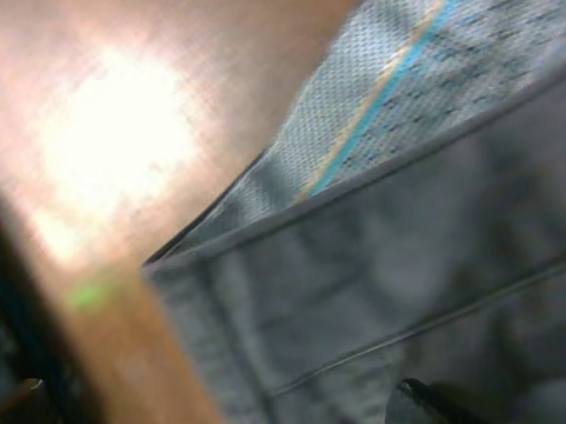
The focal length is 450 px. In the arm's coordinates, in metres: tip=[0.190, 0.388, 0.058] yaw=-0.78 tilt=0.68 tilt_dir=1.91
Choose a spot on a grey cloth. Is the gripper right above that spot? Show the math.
Grey cloth: at (460, 274)
Where the gripper would land: (326, 328)
Gap right in the picture ≈ 0.035 m
Gap up in the picture ≈ 0.022 m
Picture right, in the arm's axes = (cos(yaw), sin(yaw)) = (cos(-0.78), sin(-0.78)) = (0.711, -0.703)
Picture up, in the arm's axes = (-sin(yaw), cos(yaw)) = (0.703, 0.711)
Move = gap right × picture right + gap up × picture up = 0.035 × (0.711, -0.703) + 0.022 × (0.703, 0.711) = (0.040, -0.009) m
Goal = tip + move = (0.190, 0.388) + (0.040, -0.009) = (0.230, 0.379) m
Length of the move = √(0.040² + (-0.009)²) = 0.041 m
Lined up (within 0.02 m)? 0.041 ≥ 0.02, so no
